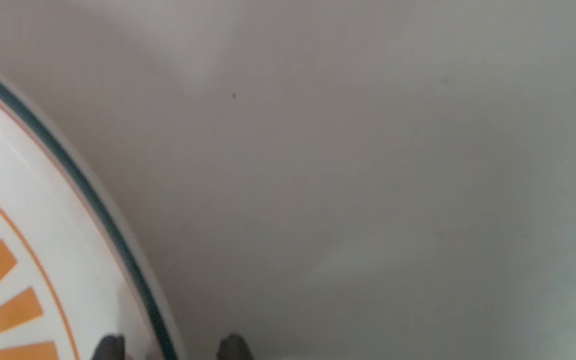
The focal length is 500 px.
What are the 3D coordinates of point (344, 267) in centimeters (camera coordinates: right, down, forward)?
(0.9, 1.4, 10.1)

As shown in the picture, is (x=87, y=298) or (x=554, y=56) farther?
(x=87, y=298)

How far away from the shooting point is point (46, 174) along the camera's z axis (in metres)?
0.10

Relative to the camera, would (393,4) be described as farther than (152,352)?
No

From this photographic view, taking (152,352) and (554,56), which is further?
(152,352)

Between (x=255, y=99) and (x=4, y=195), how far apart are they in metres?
0.06

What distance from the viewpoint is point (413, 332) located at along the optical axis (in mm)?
102

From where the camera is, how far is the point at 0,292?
113 mm

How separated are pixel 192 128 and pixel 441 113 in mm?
44

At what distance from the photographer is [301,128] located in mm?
95

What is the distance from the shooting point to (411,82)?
89 mm

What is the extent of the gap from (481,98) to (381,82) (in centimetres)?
1.5

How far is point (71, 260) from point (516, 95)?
89 mm

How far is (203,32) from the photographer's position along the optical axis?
9.3cm

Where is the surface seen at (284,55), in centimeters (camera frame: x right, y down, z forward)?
(-0.1, -2.1, 9.2)

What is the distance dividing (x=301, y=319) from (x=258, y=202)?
0.02 m

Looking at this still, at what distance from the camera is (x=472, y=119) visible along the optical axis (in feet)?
0.29

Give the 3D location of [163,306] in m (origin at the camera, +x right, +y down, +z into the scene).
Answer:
(-0.027, 0.024, 0.108)

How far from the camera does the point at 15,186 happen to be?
0.342 feet

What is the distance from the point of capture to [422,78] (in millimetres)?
89

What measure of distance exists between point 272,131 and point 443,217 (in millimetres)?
31
